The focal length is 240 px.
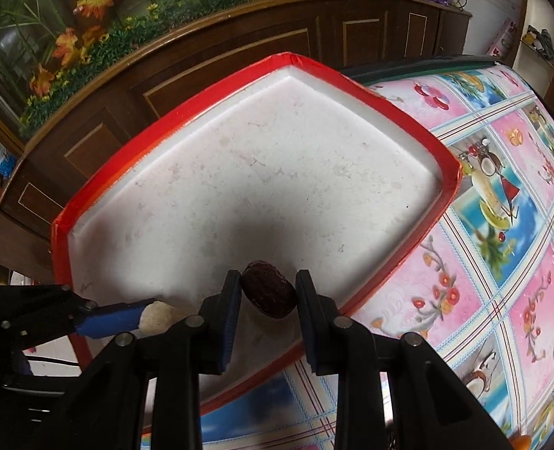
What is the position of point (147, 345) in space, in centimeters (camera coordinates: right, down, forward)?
(-4.5, 4.3, 6.6)

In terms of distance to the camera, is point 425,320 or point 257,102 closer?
point 425,320

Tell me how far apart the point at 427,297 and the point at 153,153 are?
0.252 m

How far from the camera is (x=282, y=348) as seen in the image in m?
0.124

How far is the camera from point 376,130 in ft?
0.587

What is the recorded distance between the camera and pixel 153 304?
11.7cm

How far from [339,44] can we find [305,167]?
1.033 meters

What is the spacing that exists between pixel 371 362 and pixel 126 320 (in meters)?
0.128

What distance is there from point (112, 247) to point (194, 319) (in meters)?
0.139

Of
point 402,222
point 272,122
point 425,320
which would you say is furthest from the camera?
point 272,122

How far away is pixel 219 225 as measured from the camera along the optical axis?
160 millimetres

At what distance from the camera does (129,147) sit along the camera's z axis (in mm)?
173

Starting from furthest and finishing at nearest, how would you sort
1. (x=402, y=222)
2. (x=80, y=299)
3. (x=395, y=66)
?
(x=395, y=66) > (x=402, y=222) > (x=80, y=299)

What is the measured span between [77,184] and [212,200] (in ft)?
3.350

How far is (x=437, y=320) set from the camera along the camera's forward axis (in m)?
0.122

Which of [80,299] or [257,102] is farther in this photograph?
[257,102]

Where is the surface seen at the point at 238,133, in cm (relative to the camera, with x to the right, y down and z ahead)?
(-3.3, -8.0, 19.4)

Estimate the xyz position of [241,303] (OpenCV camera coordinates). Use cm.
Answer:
(-2.1, 4.8, 13.7)

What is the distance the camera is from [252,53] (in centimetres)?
71.4

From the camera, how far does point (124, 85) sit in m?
0.577

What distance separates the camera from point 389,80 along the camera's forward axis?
0.217 meters

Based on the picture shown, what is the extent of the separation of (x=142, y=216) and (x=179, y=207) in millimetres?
37

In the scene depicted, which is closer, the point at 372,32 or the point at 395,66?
the point at 395,66
